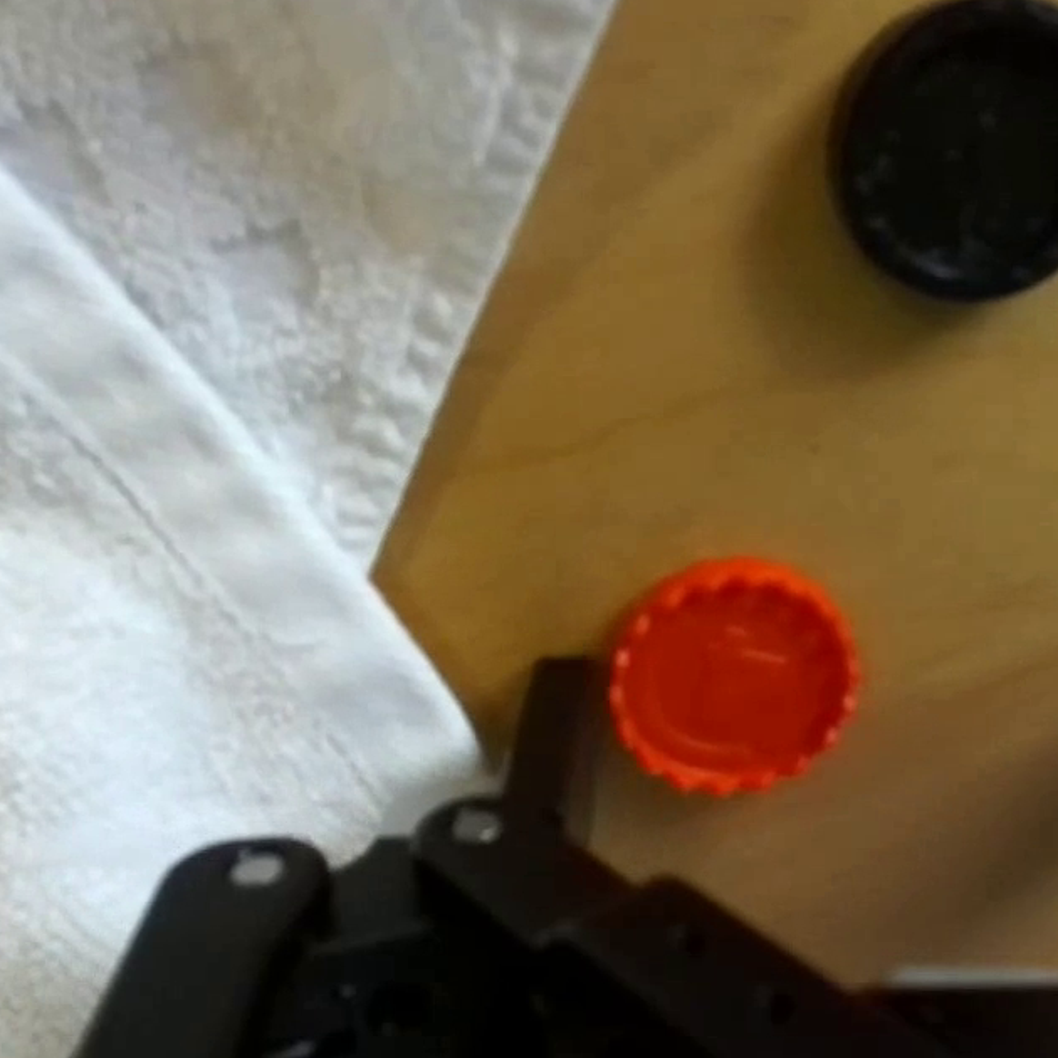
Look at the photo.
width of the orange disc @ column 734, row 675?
Around 3.1 cm

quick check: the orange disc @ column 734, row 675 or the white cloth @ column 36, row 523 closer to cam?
The white cloth

